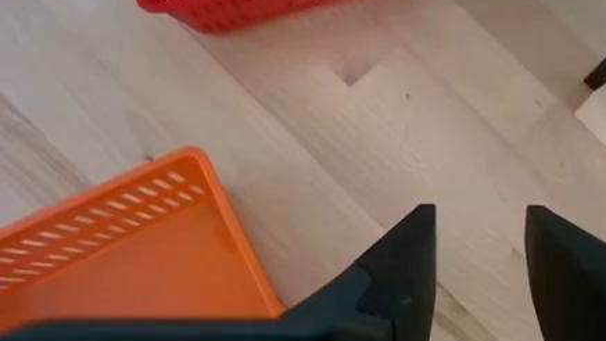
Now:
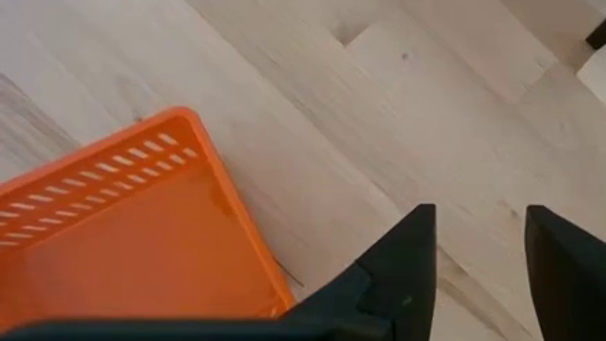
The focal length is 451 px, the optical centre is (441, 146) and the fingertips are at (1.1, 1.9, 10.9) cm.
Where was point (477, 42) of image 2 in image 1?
[478, 82]
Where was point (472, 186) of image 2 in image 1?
[473, 223]
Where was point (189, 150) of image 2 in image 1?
[196, 187]
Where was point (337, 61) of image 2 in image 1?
[343, 101]
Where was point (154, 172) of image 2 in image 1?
[161, 209]
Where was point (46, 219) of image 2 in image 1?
[53, 256]
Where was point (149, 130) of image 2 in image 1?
[158, 169]
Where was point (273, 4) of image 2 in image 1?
[283, 48]
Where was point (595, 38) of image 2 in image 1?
[593, 78]
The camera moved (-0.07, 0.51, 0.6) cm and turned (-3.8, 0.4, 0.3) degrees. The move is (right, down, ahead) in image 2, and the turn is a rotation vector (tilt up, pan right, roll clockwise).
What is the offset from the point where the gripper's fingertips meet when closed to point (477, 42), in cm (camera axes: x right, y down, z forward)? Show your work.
Same point in image 1: (478, 82)
Lens distortion: small
Corrected for the turn = (478, 82) rotated by (3.8, -0.4, -0.3) degrees = (475, 51)
Parallax in y = 51 − 42 = 9 px, too small to triangulate
Depth by eye ≈ 28.9 cm
Right of the camera = (x − centre x) × depth / focal length = (477 − 441) × 28.9 / 451 = 2.3 cm
Down from the camera = (y − centre y) × depth / focal length = (42 − 146) × 28.9 / 451 = -6.7 cm
From the fingertips = (right, down, depth) − fingertips = (2.3, -6.7, 28.9) − (1.1, 1.9, 10.9) = (1.2, -8.6, 18.0) cm
Between the fingers? no
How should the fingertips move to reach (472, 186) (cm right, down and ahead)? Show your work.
Same point in image 1: (473, 223)
Lens distortion: small
Corrected for the turn = (473, 223) rotated by (3.8, -0.4, -0.3) degrees = (470, 192)
Parallax in y = 192 − 186 = 6 px, too small to triangulate
Depth by eye ≈ 27.4 cm
Right of the camera = (x − centre x) × depth / focal length = (472 − 441) × 27.4 / 451 = 1.9 cm
Down from the camera = (y − centre y) × depth / focal length = (186 − 146) × 27.4 / 451 = 2.4 cm
From the fingertips = (right, down, depth) − fingertips = (1.9, 2.4, 27.4) − (1.1, 1.9, 10.9) = (0.8, 0.5, 16.5) cm
Between the fingers? no
